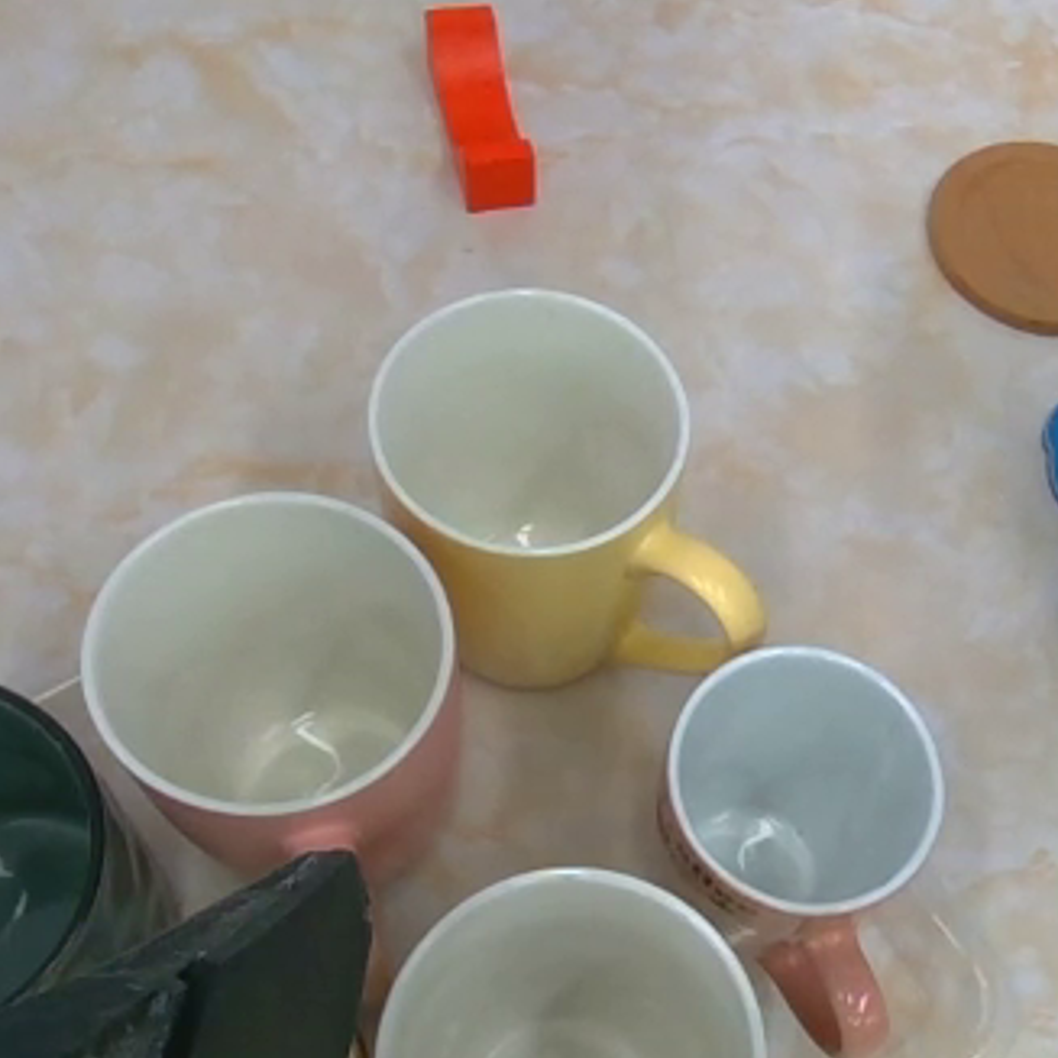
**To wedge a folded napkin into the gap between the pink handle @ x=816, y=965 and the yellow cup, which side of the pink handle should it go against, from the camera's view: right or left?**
left

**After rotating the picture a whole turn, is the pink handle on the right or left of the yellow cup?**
right

